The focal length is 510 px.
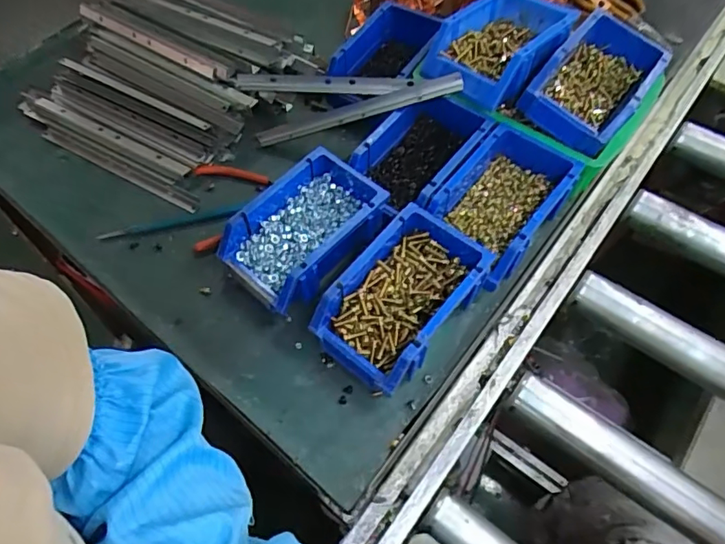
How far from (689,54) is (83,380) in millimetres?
856

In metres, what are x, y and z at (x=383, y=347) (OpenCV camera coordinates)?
(0.019, 0.069, 0.480)

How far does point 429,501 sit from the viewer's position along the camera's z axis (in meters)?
0.47

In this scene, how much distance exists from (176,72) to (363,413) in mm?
483

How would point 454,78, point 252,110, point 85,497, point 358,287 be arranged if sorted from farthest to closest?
point 252,110
point 454,78
point 358,287
point 85,497

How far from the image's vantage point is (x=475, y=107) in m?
0.57

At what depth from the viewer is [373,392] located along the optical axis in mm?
493

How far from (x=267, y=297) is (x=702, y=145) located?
0.61m

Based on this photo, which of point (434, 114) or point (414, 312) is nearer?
point (414, 312)

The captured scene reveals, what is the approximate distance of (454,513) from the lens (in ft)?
1.56

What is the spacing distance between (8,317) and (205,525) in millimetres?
146

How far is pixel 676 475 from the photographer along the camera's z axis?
49.8 centimetres

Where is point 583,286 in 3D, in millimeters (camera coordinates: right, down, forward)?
(246, 15, 590)

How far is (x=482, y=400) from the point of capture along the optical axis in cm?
50.8

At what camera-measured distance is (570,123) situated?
1.789ft

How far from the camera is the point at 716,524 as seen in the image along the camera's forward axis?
47.8cm

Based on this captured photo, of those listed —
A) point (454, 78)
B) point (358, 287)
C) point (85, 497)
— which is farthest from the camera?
point (454, 78)

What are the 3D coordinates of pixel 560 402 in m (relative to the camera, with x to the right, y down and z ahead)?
(0.197, 0.129, 0.530)

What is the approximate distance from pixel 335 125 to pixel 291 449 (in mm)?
368

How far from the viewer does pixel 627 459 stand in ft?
1.66

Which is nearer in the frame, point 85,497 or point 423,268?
point 85,497

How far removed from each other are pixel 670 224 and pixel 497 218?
0.792 ft

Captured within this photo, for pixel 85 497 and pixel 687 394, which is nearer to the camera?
pixel 85 497
